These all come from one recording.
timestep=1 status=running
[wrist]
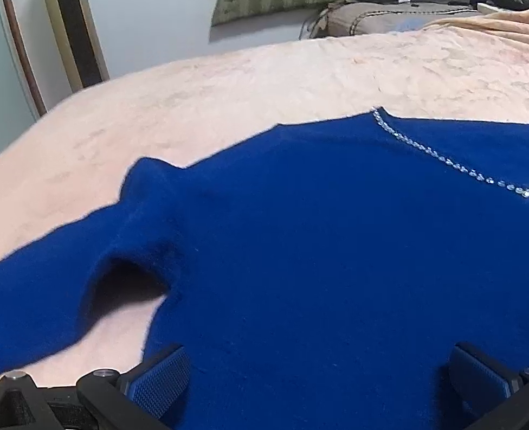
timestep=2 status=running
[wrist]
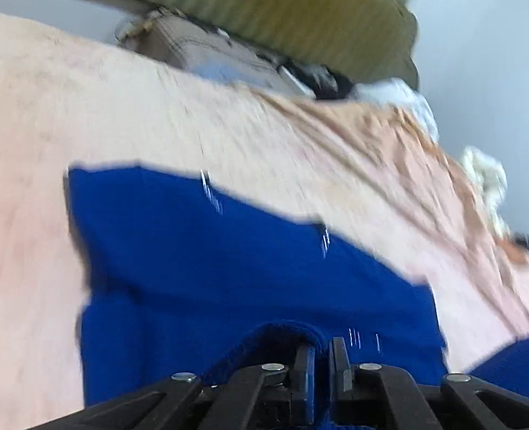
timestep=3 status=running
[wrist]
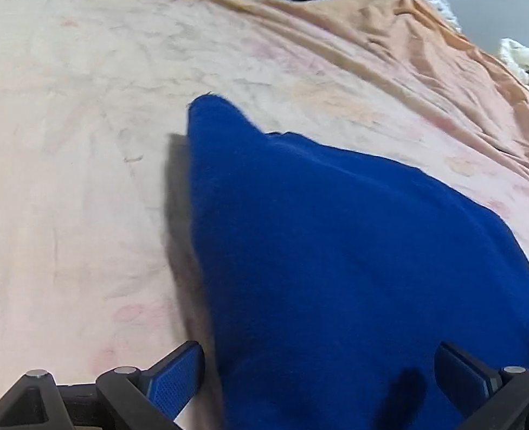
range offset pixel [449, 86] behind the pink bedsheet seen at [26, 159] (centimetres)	36.1
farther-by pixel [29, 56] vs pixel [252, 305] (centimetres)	15.4
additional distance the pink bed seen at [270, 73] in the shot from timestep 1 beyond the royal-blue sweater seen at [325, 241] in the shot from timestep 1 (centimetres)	31.6
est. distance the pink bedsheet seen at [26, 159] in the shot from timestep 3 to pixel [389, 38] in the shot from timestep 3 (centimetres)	64.8
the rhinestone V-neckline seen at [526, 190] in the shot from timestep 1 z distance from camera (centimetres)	21.6
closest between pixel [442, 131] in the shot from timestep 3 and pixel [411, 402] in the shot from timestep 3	pixel [411, 402] in the shot from timestep 3
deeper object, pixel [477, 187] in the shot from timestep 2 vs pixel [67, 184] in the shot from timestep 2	pixel [477, 187] in the shot from timestep 2
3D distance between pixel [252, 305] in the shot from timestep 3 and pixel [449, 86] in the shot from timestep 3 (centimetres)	56.2
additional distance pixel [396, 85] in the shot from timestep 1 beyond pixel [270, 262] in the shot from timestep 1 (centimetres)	21.1
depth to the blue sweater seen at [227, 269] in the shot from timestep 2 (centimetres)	39.1
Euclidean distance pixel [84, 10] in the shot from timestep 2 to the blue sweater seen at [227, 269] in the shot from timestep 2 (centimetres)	134.9
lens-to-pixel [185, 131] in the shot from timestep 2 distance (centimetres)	59.8
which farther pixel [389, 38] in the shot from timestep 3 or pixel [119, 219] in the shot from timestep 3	pixel [389, 38] in the shot from timestep 3
